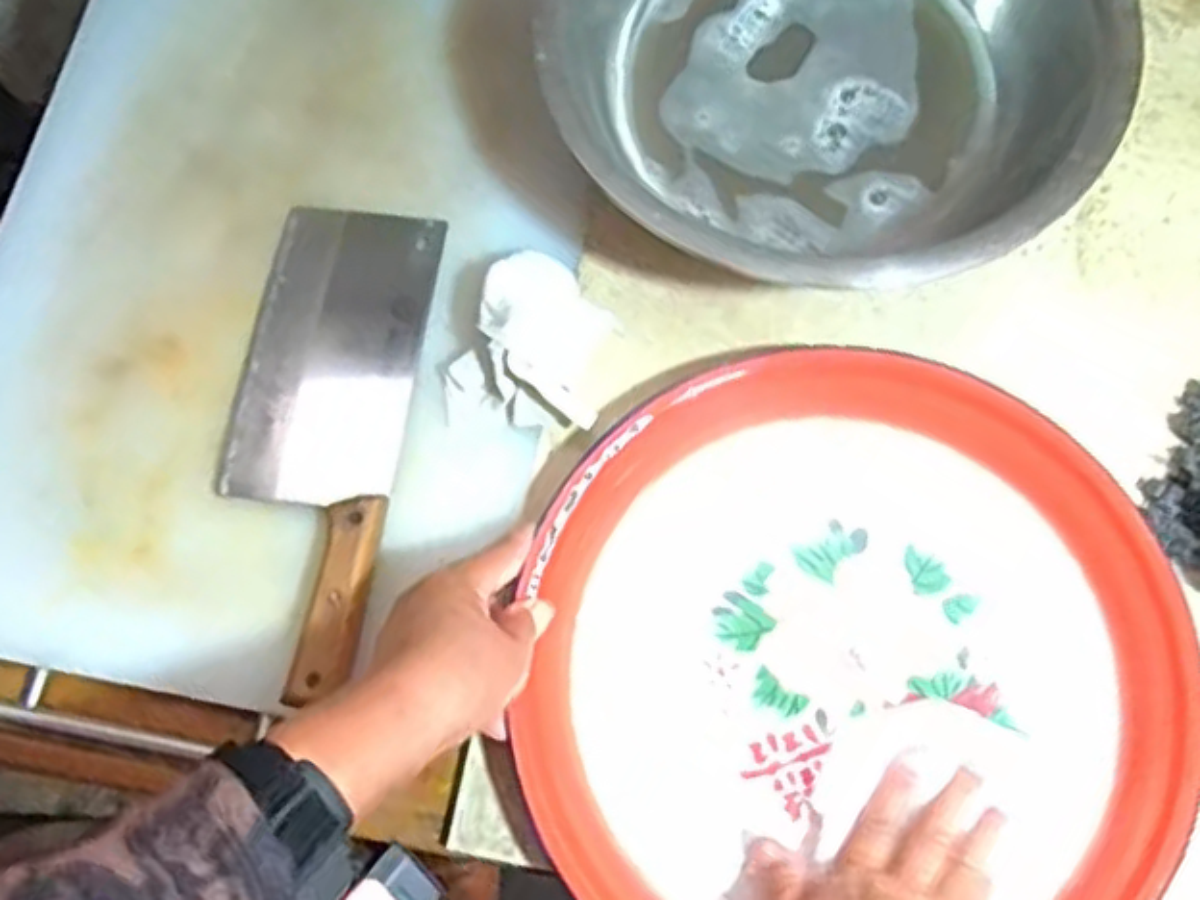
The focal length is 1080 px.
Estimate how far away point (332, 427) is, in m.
0.59
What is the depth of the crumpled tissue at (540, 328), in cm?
61.2
